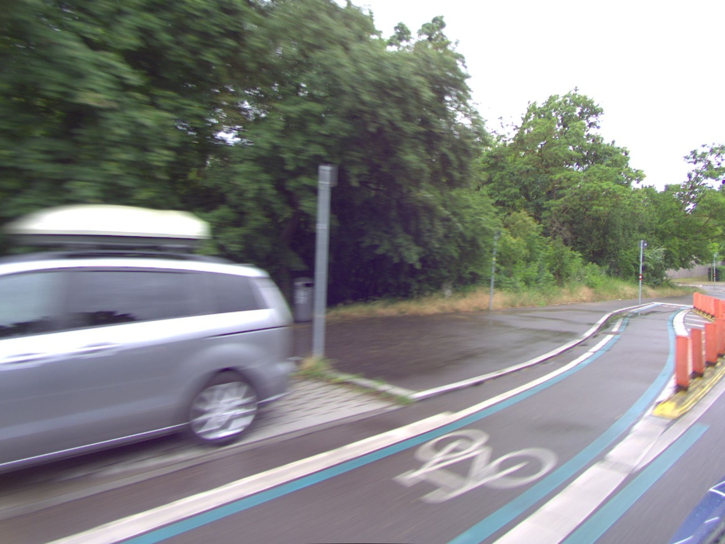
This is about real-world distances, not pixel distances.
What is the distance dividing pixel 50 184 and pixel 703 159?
131ft

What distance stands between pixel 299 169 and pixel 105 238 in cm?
629

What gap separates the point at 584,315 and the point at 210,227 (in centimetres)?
1163

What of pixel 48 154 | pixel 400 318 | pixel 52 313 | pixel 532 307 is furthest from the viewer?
pixel 532 307

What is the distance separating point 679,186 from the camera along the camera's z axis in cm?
3268

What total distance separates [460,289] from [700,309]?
10240mm

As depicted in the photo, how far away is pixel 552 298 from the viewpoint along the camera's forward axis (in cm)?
1882

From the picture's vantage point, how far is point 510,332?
32.3ft

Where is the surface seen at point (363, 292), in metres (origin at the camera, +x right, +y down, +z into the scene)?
(0.04, 0.80, 17.99)

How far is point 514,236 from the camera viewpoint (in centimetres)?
1818

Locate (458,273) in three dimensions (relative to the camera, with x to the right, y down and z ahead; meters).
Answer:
(3.69, 0.04, 17.29)

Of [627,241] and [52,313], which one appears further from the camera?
[627,241]

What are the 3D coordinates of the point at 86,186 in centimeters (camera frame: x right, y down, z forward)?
(-409, -122, 667)

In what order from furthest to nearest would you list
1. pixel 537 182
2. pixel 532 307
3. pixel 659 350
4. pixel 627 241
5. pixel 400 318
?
pixel 537 182 → pixel 627 241 → pixel 532 307 → pixel 400 318 → pixel 659 350

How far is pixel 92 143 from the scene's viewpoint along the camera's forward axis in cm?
756

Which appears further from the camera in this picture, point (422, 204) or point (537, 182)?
point (537, 182)

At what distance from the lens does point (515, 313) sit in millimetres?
14294

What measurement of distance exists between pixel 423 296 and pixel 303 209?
6842 millimetres

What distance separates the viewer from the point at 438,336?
361 inches

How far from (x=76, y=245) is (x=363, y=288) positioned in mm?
13942

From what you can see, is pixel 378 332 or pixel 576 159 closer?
pixel 378 332

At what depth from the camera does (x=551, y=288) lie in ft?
64.8

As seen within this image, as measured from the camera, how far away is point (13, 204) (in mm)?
6695
